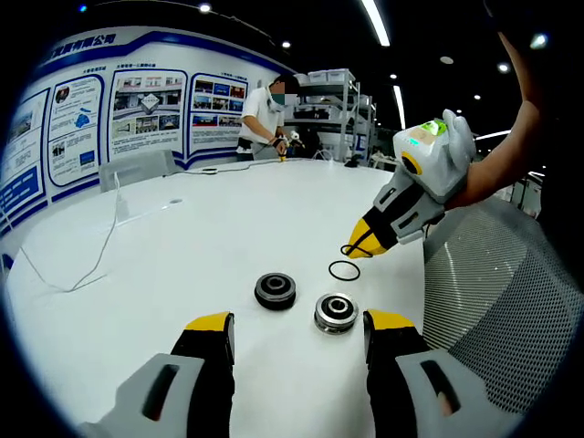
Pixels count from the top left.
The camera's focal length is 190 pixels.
Depth comparison between pixel (234, 161) and pixel (199, 126): which is farther?
Answer:
pixel (234, 161)
Work out how far pixel (237, 99) is from the camera's viewpoint. In feet, please.
Answer:
7.4
If you measured from the camera, would pixel (213, 153) or pixel (230, 179) be closer?
Answer:
pixel (230, 179)
what is distance between pixel (194, 92) and pixel (234, 161)
In feet, please.
Answer:
4.0
which one closer to camera, pixel (194, 92) or pixel (338, 93)?
Answer:
pixel (194, 92)
how far is pixel (213, 153) from pixel (338, 93) in real life
In feet, please.
Answer:
6.5
